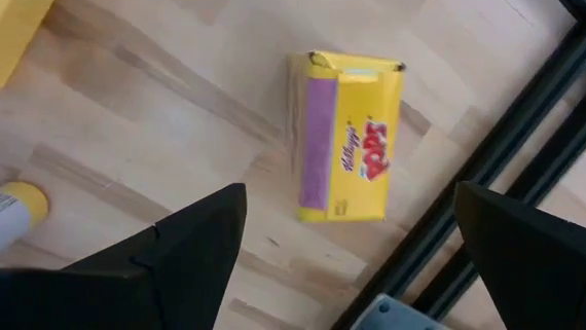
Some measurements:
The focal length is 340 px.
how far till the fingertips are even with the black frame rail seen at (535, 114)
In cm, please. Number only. 16.7
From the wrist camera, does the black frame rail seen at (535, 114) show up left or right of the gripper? right
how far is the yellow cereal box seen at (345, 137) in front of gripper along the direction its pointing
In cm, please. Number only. 2.8
